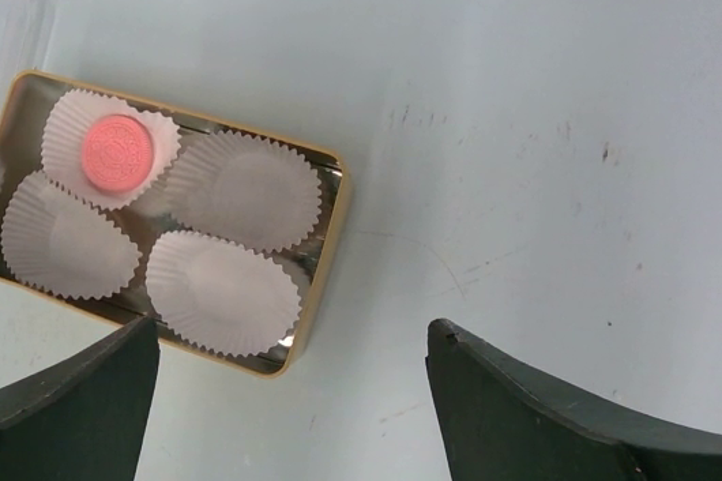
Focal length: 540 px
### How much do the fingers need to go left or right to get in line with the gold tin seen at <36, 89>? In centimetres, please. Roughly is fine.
14 centimetres to the left

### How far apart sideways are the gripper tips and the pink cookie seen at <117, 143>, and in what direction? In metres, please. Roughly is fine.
0.10 metres to the left

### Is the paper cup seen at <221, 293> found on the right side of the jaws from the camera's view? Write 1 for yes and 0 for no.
0

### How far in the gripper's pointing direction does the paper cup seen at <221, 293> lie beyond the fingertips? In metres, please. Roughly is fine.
0.09 metres

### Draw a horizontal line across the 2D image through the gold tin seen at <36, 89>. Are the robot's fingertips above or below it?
below

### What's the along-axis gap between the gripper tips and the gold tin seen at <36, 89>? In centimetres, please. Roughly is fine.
18 centimetres

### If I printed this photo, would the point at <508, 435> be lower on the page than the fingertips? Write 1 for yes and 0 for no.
1

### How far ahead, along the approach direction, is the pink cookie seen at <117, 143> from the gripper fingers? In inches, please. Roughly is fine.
6 inches

